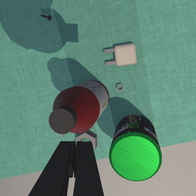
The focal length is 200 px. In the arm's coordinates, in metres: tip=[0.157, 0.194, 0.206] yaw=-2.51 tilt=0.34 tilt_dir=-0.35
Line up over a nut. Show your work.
Nut: at (120, 90)
Going straight down, the gripper lands at: (116, 90)
Offset right in the image ~ 0.007 m
Offset up in the image ~ 0.001 m
Image right, in the arm's axes = (cos(yaw), sin(yaw)) = (cos(-2.51), sin(-2.51)) = (-0.807, -0.590)
Image up, in the arm's axes = (-sin(yaw), cos(yaw)) = (0.590, -0.807)
Move = offset right * image right + offset up * image up = 0.007 * (-0.807, -0.590) + 0.001 * (0.590, -0.807) = (-0.005, -0.005) m
Goal = tip + move = (0.157, 0.194) + (-0.005, -0.005) = (0.152, 0.189) m
Distance to move = sqrt((-0.005)**2 + (-0.005)**2) = 0.007 m
Lined up to begin with (within 0.02 m)? 0.007 < 0.02, so yes
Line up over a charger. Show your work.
Charger: at (123, 54)
Going straight down, the gripper lands at: (116, 90)
Offset right in the image ~ 0.009 m
Offset up in the image ~ 0.064 m
Image right, in the arm's axes = (cos(yaw), sin(yaw)) = (cos(-2.51), sin(-2.51)) = (-0.807, -0.590)
Image up, in the arm's axes = (-sin(yaw), cos(yaw)) = (0.590, -0.807)
Move = offset right * image right + offset up * image up = 0.009 * (-0.807, -0.590) + 0.064 * (0.590, -0.807) = (0.030, -0.057) m
Goal = tip + move = (0.157, 0.194) + (0.030, -0.057) = (0.187, 0.137) m
Distance to move = sqrt(0.030**2 + (-0.057)**2) = 0.064 m
Lined up to begin with (within 0.02 m)? 0.064 >= 0.02, so no
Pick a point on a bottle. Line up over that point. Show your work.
Bottle: at (79, 107)
Going straight down, the gripper lands at: (116, 90)
Offset right in the image ~ -0.033 m
Offset up in the image ~ -0.004 m
Image right, in the arm's axes = (cos(yaw), sin(yaw)) = (cos(-2.51), sin(-2.51)) = (-0.807, -0.590)
Image up, in the arm's axes = (-sin(yaw), cos(yaw)) = (0.590, -0.807)
Move = offset right * image right + offset up * image up = -0.033 * (-0.807, -0.590) + (-0.004) * (0.590, -0.807) = (0.024, 0.023) m
Goal = tip + move = (0.157, 0.194) + (0.024, 0.023) = (0.181, 0.217) m
Distance to move = sqrt(0.024**2 + 0.023**2) = 0.033 m
Lined up to begin with (within 0.02 m)? 0.033 >= 0.02, so no
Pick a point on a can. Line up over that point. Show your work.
Can: at (135, 149)
Going straight down, the gripper lands at: (116, 90)
Offset right in the image ~ 0.038 m
Offset up in the image ~ -0.066 m
Image right, in the arm's axes = (cos(yaw), sin(yaw)) = (cos(-2.51), sin(-2.51)) = (-0.807, -0.590)
Image up, in the arm's axes = (-sin(yaw), cos(yaw)) = (0.590, -0.807)
Move = offset right * image right + offset up * image up = 0.038 * (-0.807, -0.590) + (-0.066) * (0.590, -0.807) = (-0.070, 0.031) m
Goal = tip + move = (0.157, 0.194) + (-0.070, 0.031) = (0.087, 0.225) m
Distance to move = sqrt((-0.070)**2 + 0.031**2) = 0.077 m
Lined up to begin with (within 0.02 m)? 0.077 >= 0.02, so no
